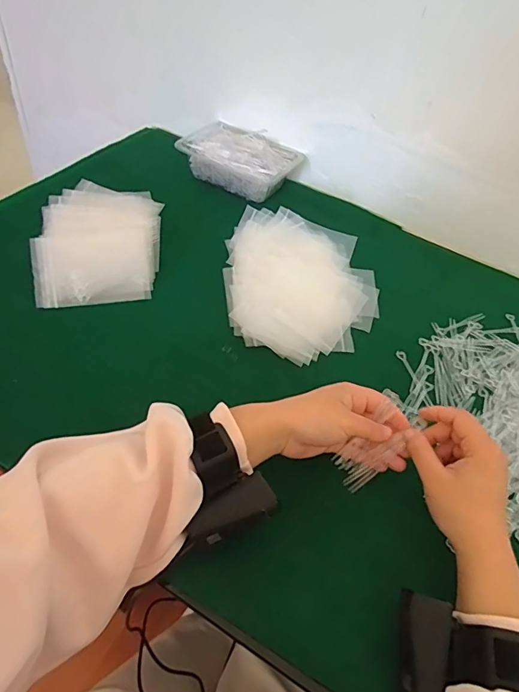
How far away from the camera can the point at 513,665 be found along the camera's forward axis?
29.2cm

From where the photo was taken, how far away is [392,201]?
711mm

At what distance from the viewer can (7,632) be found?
0.834 feet

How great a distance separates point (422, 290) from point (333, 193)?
9.43 inches

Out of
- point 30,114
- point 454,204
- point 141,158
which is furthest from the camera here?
point 30,114

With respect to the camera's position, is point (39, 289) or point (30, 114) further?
point (30, 114)

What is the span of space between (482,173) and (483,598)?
53.9 cm

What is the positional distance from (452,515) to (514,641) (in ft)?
0.282

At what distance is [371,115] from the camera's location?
26.07 inches

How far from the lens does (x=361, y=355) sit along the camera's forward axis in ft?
1.772

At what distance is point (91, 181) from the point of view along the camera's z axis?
667mm

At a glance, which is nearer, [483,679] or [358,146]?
[483,679]

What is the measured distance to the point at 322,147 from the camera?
72.1 cm

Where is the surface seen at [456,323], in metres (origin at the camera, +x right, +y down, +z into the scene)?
(0.257, -0.029, 0.594)

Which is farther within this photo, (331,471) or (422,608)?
(331,471)

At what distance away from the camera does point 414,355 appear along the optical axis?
0.549m

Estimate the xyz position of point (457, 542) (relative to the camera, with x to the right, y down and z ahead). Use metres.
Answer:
(0.151, 0.150, 0.348)

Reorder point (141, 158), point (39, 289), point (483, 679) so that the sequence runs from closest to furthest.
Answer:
point (483, 679) → point (39, 289) → point (141, 158)

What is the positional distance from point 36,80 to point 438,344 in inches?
35.30

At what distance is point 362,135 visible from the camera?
0.682 metres

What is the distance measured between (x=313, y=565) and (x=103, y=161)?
0.656 meters

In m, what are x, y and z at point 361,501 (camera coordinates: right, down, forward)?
(0.093, 0.141, 0.416)

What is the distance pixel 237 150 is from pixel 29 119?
505mm
